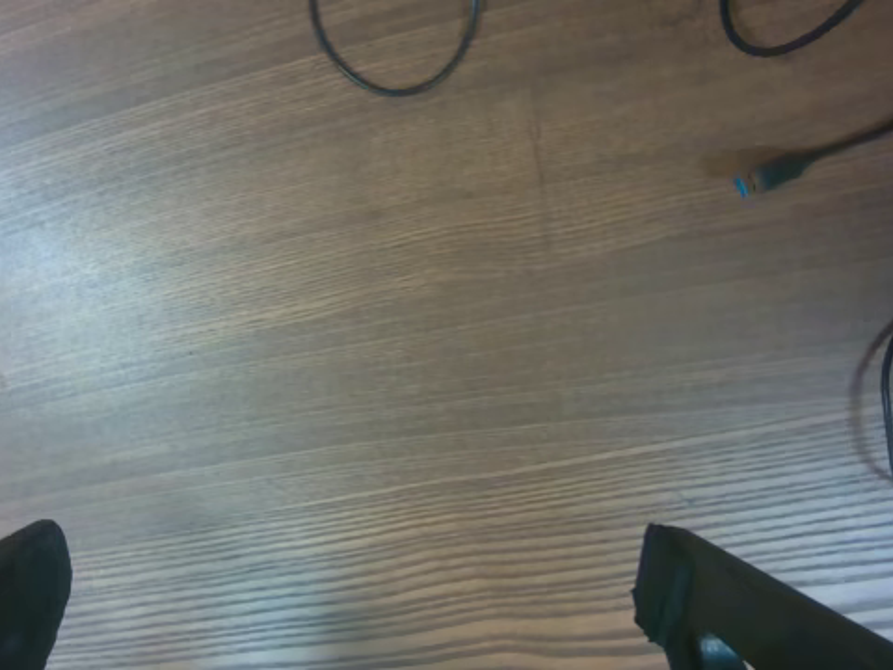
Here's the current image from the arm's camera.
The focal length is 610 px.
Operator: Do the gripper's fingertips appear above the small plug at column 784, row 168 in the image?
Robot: no
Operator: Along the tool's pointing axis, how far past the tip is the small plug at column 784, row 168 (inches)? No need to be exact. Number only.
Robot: 11
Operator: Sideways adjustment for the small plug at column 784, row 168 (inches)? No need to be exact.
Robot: right 9
